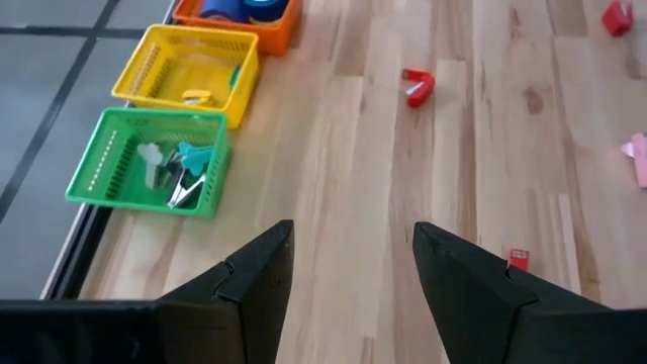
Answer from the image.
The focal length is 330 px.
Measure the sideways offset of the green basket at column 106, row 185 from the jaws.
0.262 metres left

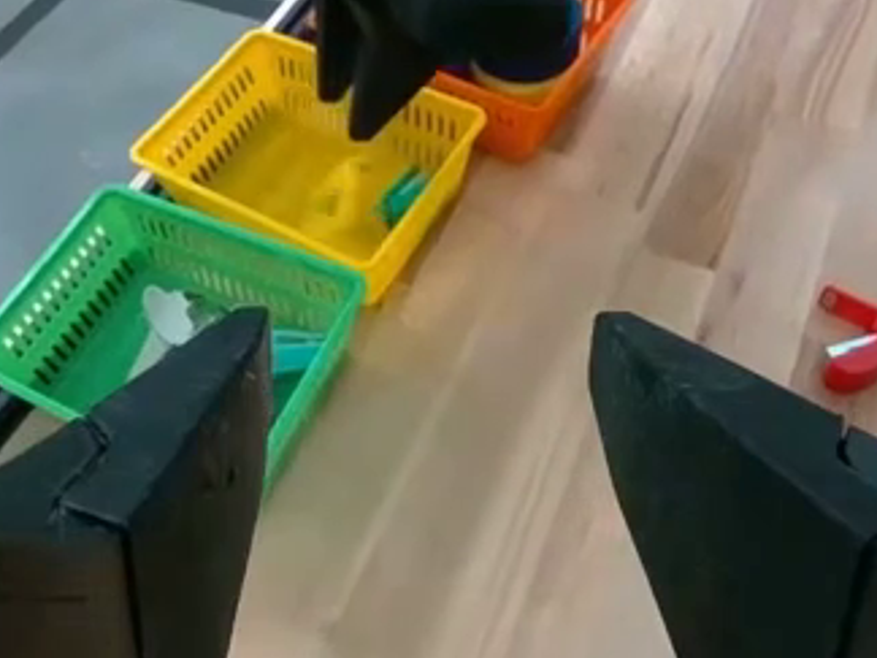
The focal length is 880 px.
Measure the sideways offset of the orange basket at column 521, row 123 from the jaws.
0.076 metres right

